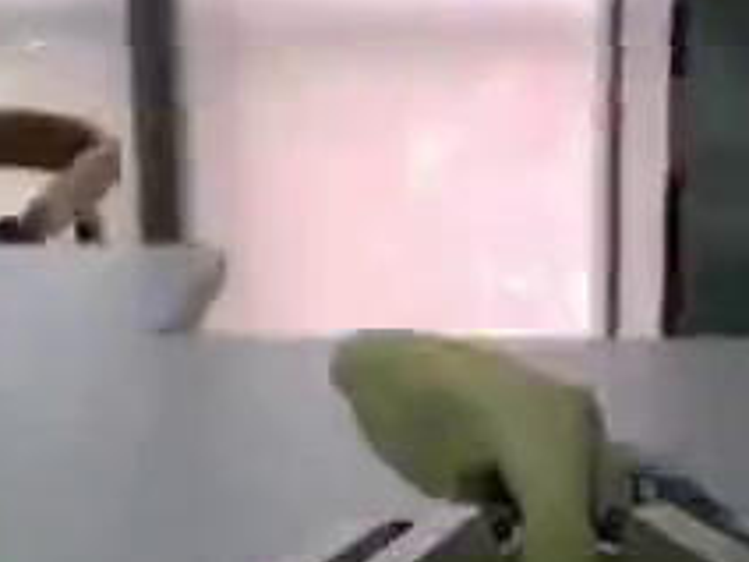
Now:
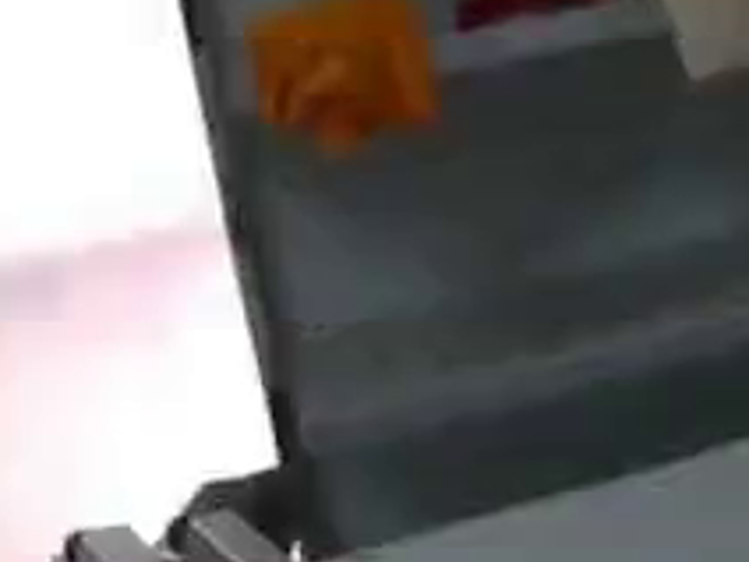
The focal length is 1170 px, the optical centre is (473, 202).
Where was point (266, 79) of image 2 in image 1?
out of view
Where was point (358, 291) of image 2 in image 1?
[717, 113]
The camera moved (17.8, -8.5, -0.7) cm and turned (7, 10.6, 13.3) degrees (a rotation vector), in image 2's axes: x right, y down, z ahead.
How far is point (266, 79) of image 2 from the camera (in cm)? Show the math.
In image 1: out of view, so can't triangulate
Depth: about 117.9 cm
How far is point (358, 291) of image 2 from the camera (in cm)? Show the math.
In image 1: (717, 113)
Lens distortion: small
With the camera's turn undone = (717, 113) rotated by (-7, -10.6, -13.3) degrees = (488, 228)
Shift in x = 488 - 358 = 130 px
Pixels from centre = 488 - 473 = 15 px
Depth = (focal length * move right - pixels from centre * move ahead) / shift = (1170 * 17.8 - 15 * (-0.7)) / 130 = (20826 - (-10.5)) / 130 = 20836.5 / 130 = 160.3 cm
